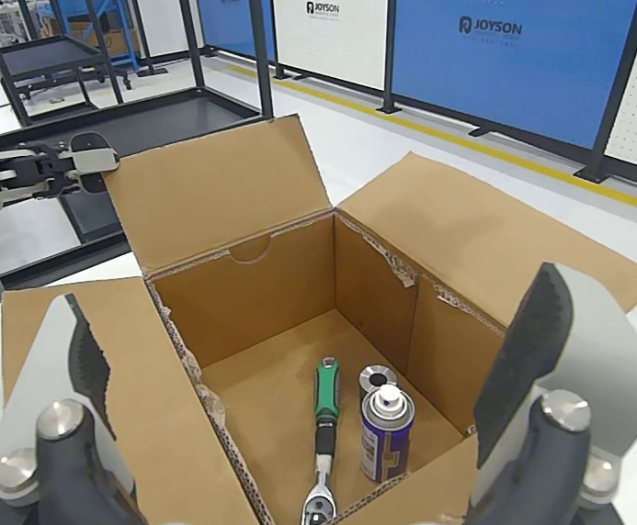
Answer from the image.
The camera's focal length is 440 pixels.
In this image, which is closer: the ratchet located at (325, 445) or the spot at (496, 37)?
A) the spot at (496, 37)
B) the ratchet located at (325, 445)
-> B) the ratchet located at (325, 445)
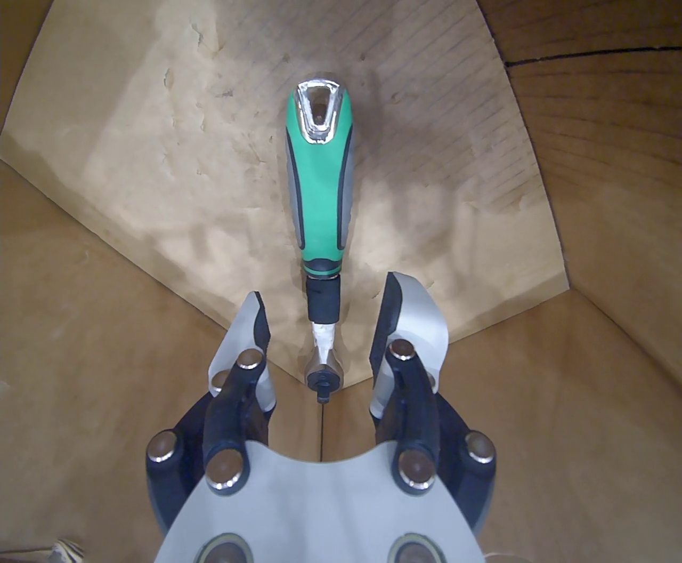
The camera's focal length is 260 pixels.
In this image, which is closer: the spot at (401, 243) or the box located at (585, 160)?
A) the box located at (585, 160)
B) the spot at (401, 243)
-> A) the box located at (585, 160)
